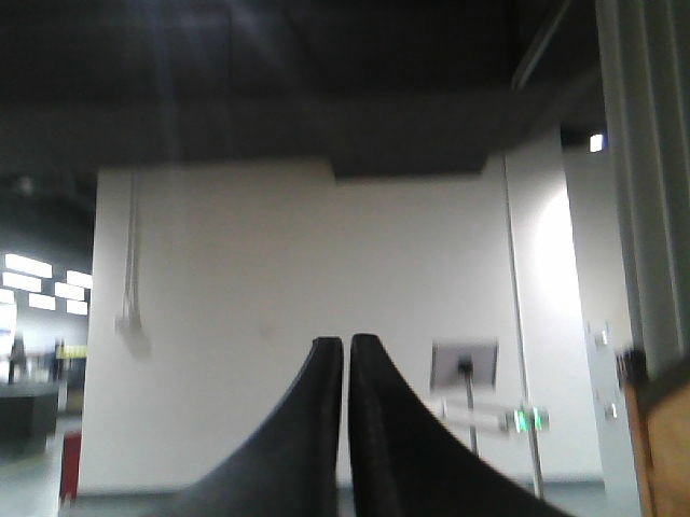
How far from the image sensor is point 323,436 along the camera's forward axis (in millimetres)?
77

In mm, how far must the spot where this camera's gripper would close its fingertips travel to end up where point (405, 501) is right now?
60

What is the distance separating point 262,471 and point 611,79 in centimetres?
192.4

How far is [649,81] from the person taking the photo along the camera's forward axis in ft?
5.182

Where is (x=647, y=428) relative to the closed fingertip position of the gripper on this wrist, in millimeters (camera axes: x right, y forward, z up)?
(798, 1300, -462)

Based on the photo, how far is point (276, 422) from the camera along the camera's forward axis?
0.259ft

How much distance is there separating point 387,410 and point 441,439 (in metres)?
0.010

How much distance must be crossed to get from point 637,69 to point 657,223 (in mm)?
469

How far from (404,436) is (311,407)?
16mm

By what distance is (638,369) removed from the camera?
145.4 cm

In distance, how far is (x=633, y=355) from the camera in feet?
4.800

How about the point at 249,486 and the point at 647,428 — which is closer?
the point at 249,486

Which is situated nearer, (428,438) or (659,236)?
(428,438)

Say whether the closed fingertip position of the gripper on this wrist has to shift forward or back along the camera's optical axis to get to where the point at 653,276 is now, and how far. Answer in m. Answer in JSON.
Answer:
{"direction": "forward", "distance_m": 1.429}

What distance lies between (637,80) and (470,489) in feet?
6.064

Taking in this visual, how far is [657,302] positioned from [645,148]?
45.3cm

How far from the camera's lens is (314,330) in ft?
15.575

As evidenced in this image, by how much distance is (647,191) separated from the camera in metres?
1.585

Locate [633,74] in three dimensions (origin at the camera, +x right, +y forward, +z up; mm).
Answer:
(871, 1625, 504)

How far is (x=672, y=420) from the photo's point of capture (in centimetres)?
130.5

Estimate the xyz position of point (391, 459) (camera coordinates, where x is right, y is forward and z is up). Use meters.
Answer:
(0.006, 0.070, -0.029)

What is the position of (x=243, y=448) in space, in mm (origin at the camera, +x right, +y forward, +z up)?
(-13, 72, -28)

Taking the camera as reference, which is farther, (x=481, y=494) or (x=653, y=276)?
(x=653, y=276)

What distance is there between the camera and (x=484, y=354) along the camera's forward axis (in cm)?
233.9
